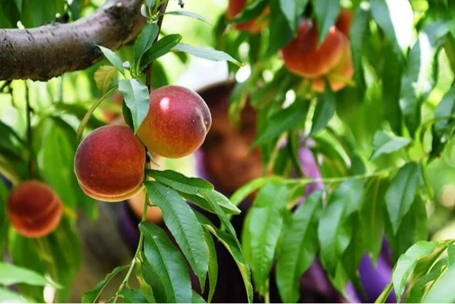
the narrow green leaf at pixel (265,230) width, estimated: 3.9 centimeters.
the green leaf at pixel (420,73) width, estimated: 3.3 centimeters.
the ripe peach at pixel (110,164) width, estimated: 6.7 centimeters.
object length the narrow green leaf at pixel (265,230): 12.6 centimeters.
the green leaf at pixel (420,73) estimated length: 12.5 centimeters.
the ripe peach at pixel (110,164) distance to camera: 87.2 centimeters.
